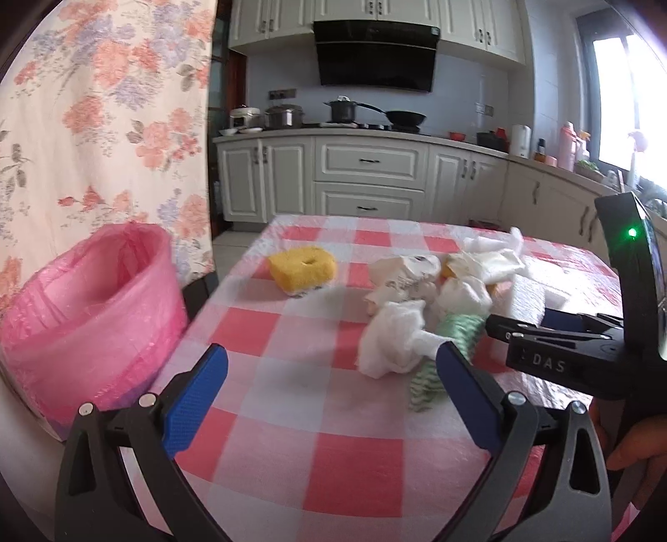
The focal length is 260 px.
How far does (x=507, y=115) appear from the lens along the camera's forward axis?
153.2cm

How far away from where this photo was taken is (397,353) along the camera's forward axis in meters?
0.167

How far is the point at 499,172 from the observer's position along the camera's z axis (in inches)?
53.76

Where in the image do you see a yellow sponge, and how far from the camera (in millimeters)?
(302, 269), 261 millimeters

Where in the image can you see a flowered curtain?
[104,125]

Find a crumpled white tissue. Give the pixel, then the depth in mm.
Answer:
(392, 338), 166 mm

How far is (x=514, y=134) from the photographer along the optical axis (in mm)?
1222

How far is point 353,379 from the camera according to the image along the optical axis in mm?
183

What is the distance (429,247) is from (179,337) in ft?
1.170

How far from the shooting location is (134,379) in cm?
14.9

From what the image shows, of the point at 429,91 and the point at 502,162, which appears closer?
the point at 502,162

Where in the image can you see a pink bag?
(84, 300)

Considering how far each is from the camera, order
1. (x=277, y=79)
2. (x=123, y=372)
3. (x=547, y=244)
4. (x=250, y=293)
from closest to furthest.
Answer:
(x=123, y=372), (x=250, y=293), (x=547, y=244), (x=277, y=79)

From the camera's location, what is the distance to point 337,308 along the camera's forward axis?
0.256m

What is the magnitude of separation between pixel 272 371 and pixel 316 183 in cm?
164.3

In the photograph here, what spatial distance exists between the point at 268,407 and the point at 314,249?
18.8cm

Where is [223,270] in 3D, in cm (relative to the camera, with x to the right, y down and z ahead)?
(-68.3, -2.3, 151.7)

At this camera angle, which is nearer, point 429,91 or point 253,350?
point 253,350

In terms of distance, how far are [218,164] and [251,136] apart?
1.173ft

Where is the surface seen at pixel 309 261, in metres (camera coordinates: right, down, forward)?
(-0.024, -0.014, 0.279)

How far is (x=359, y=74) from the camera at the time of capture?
60.49 inches
